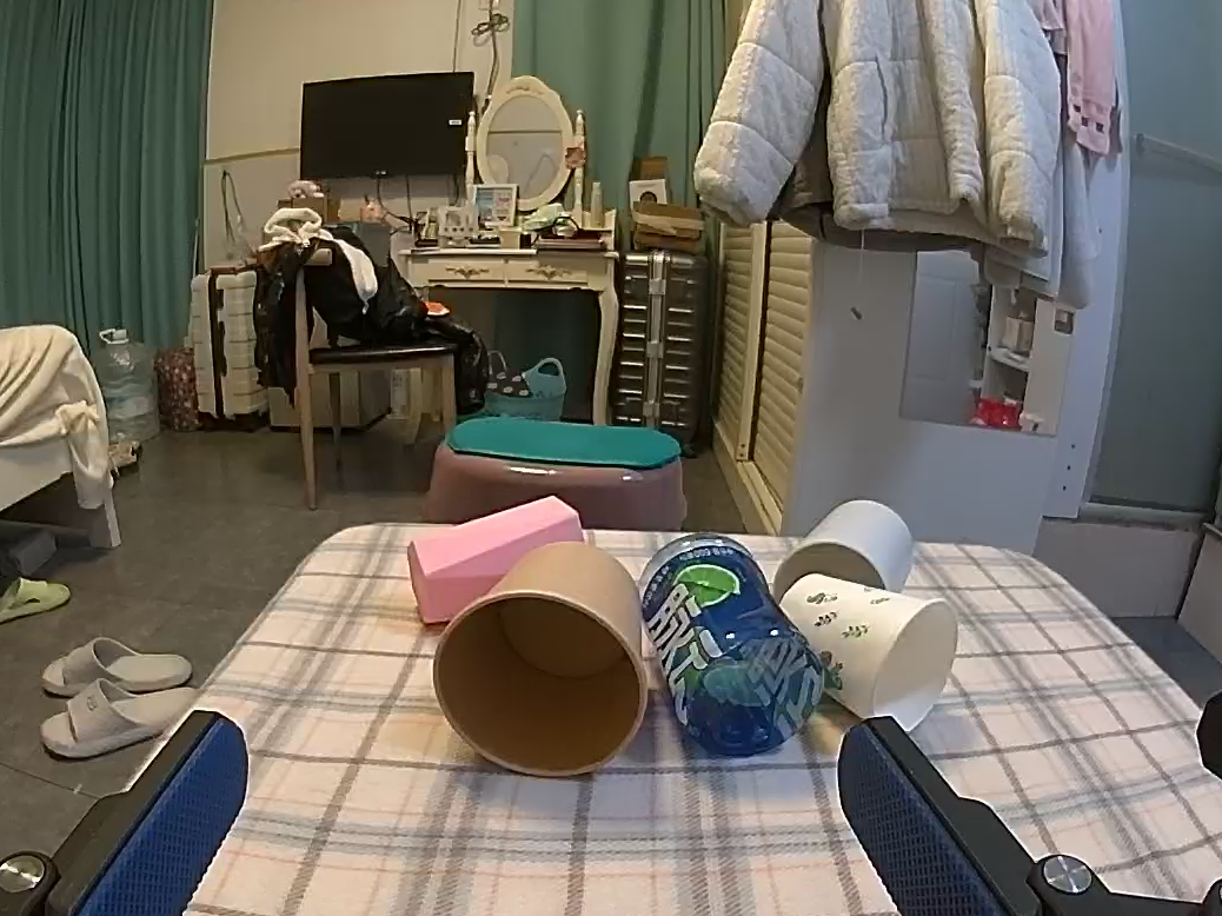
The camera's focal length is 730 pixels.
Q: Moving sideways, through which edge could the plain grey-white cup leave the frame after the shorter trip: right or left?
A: right
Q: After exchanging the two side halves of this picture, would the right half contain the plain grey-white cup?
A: no
